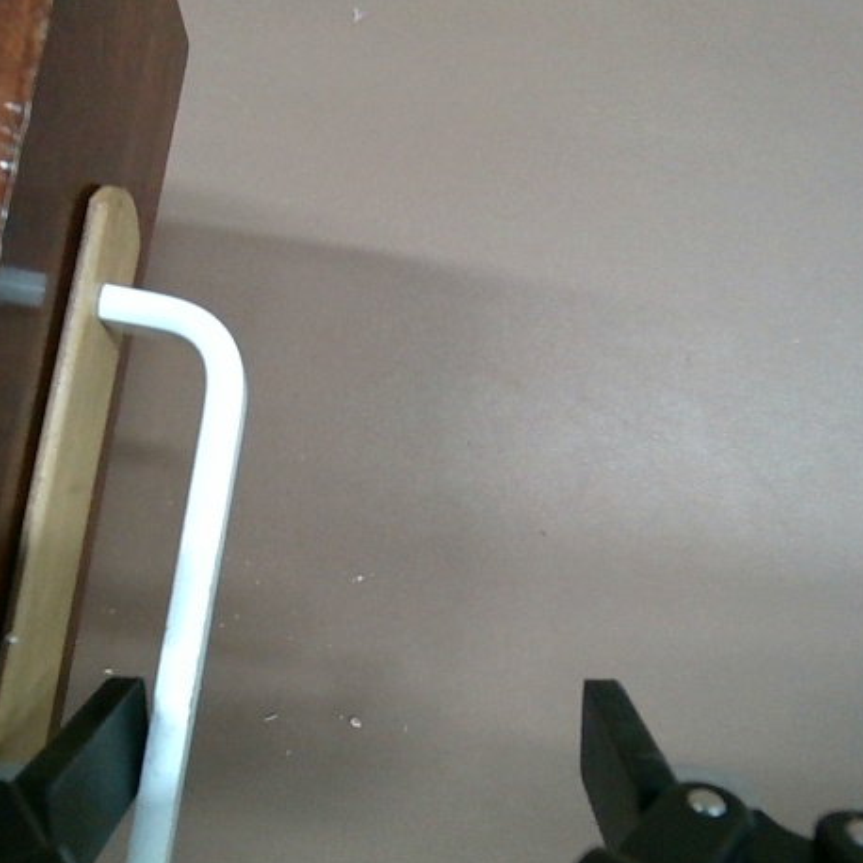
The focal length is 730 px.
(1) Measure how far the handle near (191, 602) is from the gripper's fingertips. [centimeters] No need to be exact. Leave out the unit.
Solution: 5
